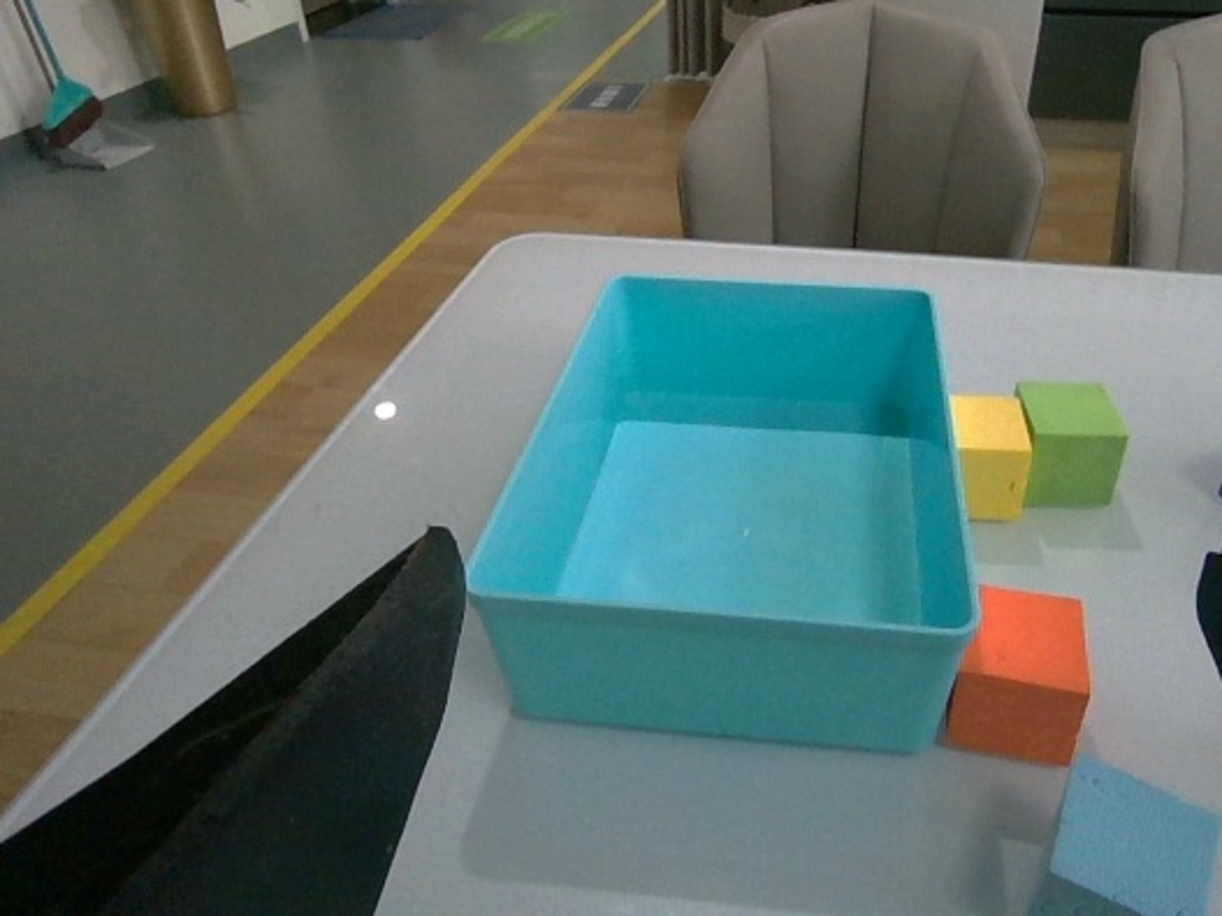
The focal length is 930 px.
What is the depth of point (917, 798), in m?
0.438
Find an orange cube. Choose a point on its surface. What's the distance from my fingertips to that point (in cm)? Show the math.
Where the fingertips would meet: at (821, 567), depth ≈ 10.2 cm
Orange cube: at (1021, 669), depth ≈ 42.5 cm
Forward = object depth - fingertip depth = 42.5 - 10.2 = 32.3 cm
Right of the fingertips ≈ 12.1 cm
Down from the fingertips ≈ 11.5 cm
Total distance = √(forward² + right² + down²) = √(32.3² + 12.1² + 11.5²) = 36.4 cm
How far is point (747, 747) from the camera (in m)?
0.464
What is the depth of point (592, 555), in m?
0.573
